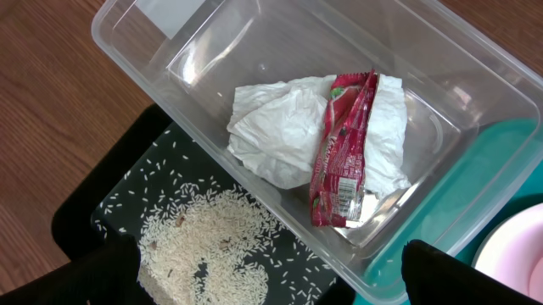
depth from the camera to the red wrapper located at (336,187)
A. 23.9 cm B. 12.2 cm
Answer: A
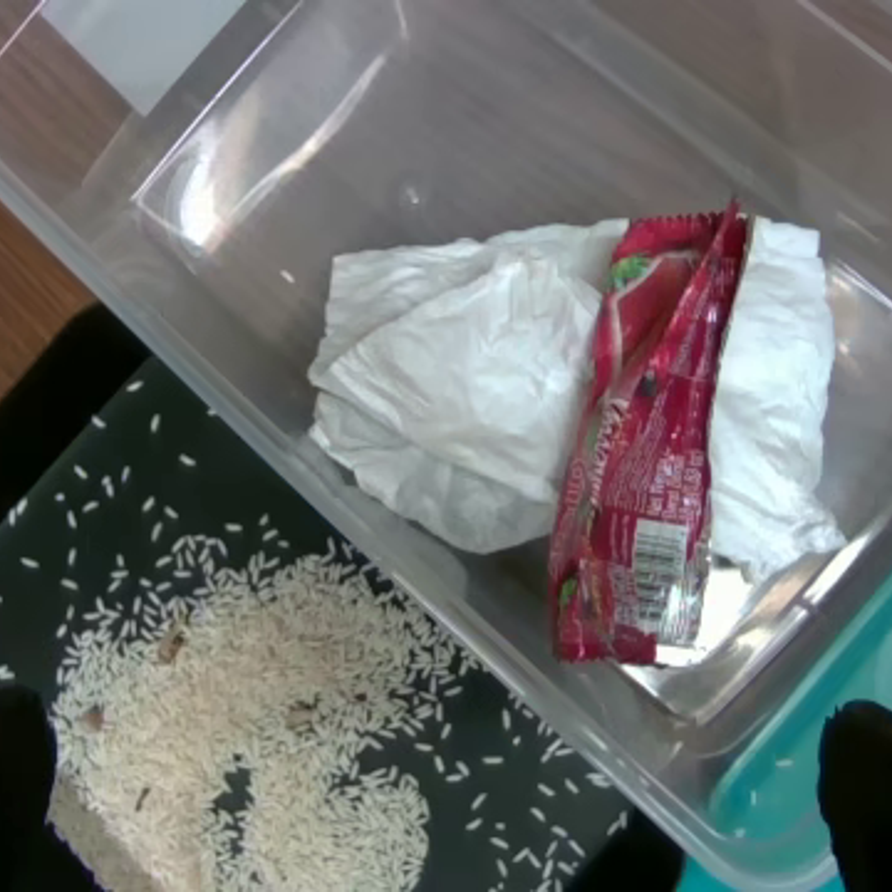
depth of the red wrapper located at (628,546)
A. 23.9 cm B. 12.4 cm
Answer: A
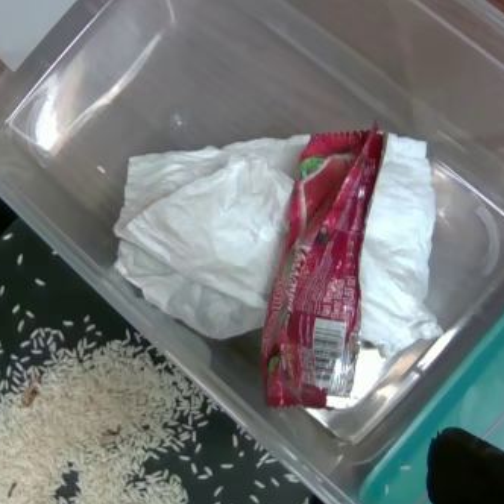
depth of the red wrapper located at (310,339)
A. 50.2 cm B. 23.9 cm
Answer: B
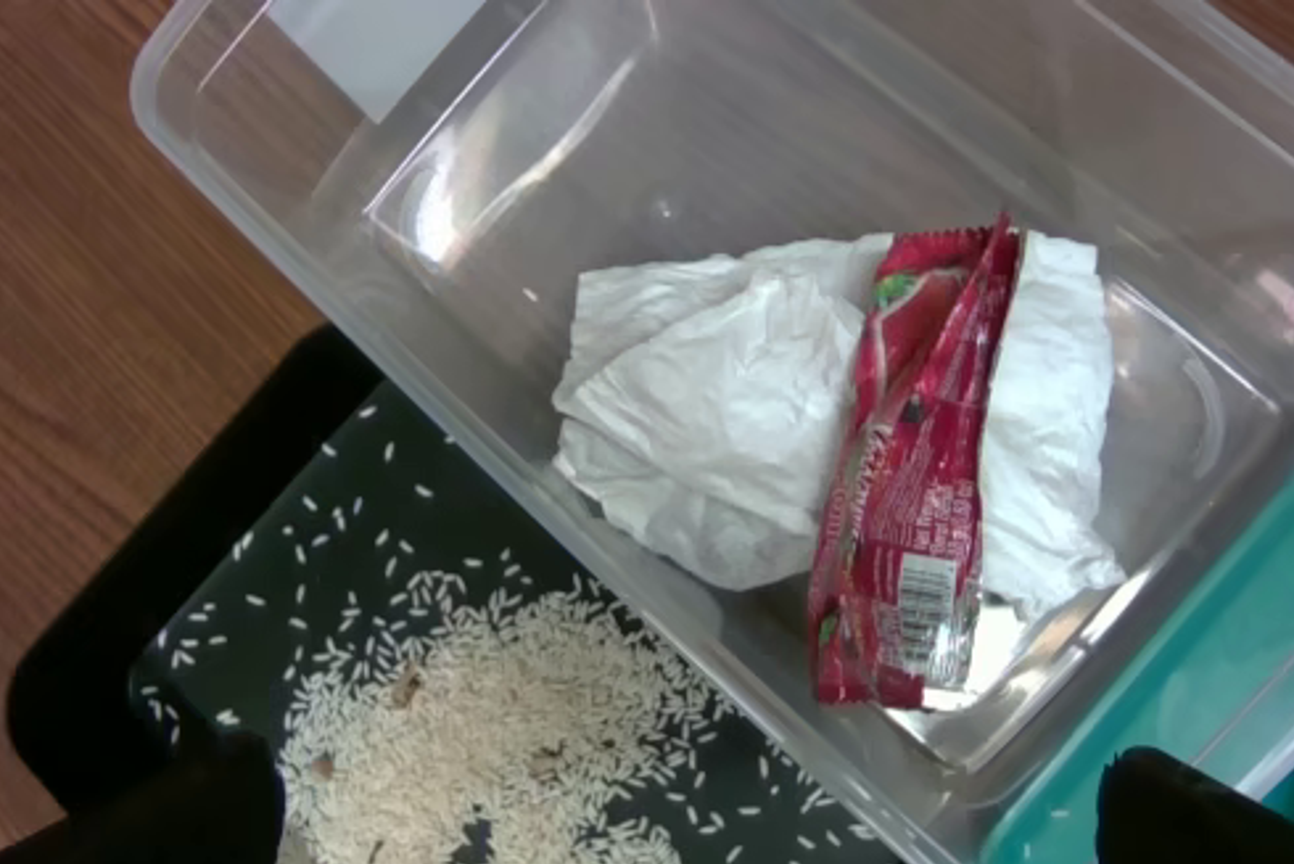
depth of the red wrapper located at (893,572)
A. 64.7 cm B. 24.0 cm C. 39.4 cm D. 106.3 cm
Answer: B
